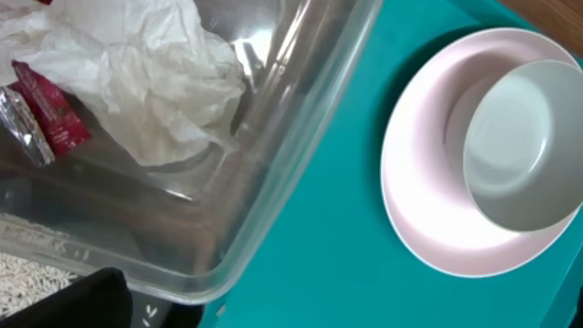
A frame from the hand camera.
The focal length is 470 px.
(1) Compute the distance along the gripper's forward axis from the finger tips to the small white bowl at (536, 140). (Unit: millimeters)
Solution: 258
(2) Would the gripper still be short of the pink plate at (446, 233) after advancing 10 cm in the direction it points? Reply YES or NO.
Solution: YES
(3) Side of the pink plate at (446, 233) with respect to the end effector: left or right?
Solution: right
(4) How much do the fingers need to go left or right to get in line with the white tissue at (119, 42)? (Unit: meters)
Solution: left by 0.12
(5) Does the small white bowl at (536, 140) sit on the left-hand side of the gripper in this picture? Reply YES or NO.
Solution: NO
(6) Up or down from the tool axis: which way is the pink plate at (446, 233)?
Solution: down
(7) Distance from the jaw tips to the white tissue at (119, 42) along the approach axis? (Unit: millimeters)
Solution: 165
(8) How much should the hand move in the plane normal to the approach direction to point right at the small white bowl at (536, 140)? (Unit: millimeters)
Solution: right by 142; down by 99
